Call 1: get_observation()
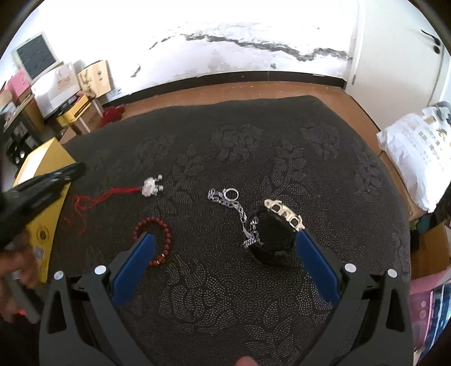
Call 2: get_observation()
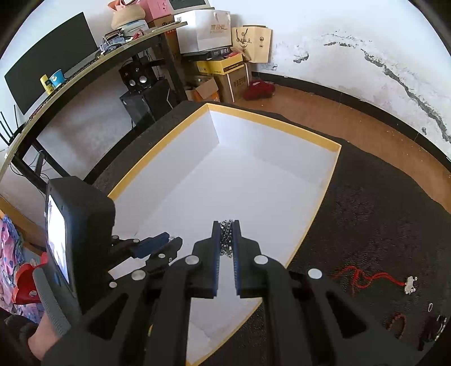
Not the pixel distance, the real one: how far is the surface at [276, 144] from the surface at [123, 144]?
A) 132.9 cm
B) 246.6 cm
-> A) 132.9 cm
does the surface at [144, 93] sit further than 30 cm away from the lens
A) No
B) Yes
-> B) Yes
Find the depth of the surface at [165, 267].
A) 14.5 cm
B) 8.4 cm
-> A) 14.5 cm
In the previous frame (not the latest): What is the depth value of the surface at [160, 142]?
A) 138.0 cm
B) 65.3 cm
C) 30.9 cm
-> C) 30.9 cm
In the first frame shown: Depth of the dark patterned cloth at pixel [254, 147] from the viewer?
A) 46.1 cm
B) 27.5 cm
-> B) 27.5 cm
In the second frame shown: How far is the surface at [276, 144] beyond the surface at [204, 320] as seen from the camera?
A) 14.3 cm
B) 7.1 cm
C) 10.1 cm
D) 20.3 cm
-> B) 7.1 cm
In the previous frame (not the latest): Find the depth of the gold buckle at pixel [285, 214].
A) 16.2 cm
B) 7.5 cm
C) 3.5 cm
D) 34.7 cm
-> A) 16.2 cm
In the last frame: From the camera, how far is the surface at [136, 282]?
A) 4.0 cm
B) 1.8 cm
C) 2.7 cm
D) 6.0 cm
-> D) 6.0 cm
